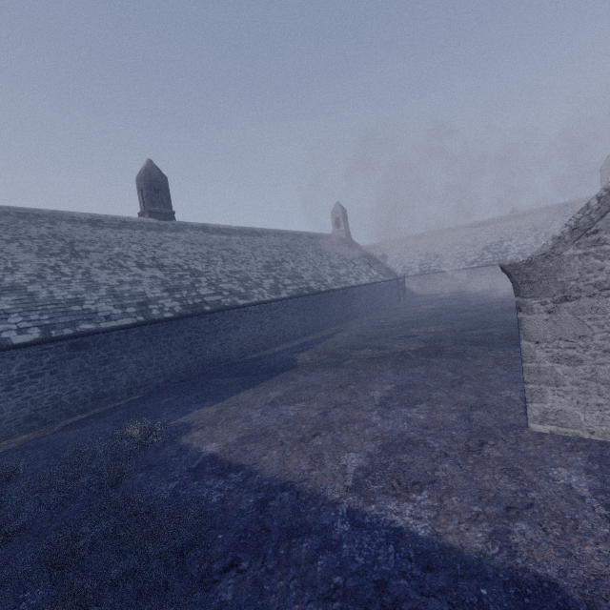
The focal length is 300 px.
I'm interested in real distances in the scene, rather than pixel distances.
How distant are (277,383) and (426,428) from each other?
5.89m

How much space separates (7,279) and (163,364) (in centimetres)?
627

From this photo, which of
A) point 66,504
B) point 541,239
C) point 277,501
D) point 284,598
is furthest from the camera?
point 541,239

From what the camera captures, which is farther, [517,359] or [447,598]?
[517,359]

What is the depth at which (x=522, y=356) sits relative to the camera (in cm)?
587

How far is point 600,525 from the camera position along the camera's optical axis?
12.2 feet

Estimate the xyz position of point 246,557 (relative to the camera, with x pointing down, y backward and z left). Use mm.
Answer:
(3293, -3984, 766)

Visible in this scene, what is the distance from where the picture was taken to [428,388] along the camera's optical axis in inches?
345

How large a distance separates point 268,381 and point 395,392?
193 inches

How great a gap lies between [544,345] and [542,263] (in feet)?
4.94

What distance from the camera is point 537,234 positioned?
1416 inches

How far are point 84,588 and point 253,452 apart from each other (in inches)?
134

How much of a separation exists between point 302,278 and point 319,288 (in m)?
1.46

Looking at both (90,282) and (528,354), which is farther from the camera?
(90,282)

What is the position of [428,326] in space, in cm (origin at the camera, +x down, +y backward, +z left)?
(128, -1823, -738)

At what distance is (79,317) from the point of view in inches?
445

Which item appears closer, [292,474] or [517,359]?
[292,474]

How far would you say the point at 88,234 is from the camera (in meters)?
15.7

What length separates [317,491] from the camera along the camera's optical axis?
16.6 ft

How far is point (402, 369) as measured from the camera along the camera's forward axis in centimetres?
1082

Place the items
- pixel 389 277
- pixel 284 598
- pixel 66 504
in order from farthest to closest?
pixel 389 277 > pixel 66 504 > pixel 284 598

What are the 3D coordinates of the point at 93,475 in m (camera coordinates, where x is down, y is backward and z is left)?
(3.36, -6.02, 4.17)

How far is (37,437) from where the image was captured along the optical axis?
9.27 meters
